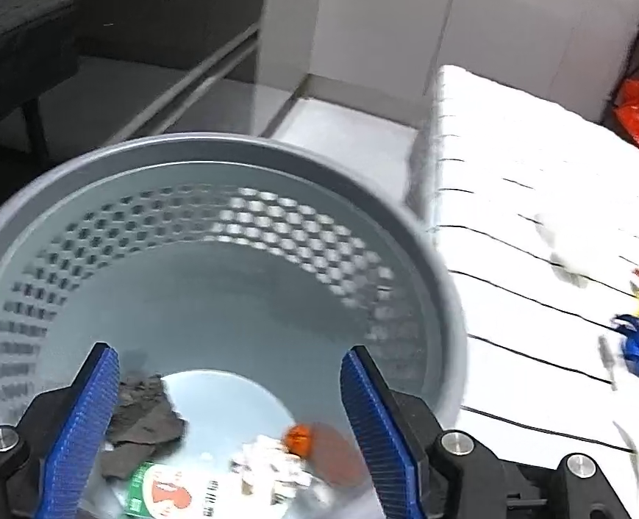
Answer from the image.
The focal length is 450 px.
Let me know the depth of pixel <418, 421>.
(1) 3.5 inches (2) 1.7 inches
(1) 3.5 inches

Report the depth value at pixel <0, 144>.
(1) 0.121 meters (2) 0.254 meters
(2) 0.254 meters

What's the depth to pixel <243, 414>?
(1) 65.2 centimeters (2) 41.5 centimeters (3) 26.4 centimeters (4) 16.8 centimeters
(2) 41.5 centimeters

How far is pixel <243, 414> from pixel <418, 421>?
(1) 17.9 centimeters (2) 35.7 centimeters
(2) 35.7 centimeters

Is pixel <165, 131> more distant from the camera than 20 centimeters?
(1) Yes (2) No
(1) Yes

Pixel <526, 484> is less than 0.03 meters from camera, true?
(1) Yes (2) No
(2) No

